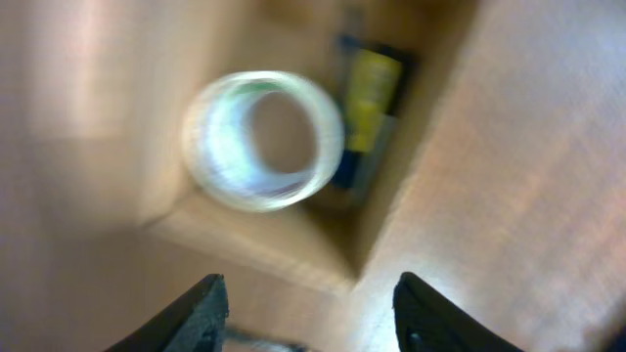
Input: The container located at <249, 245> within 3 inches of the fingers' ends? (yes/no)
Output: no
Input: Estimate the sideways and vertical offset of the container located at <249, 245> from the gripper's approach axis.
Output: left 1.6 inches; down 2.1 inches
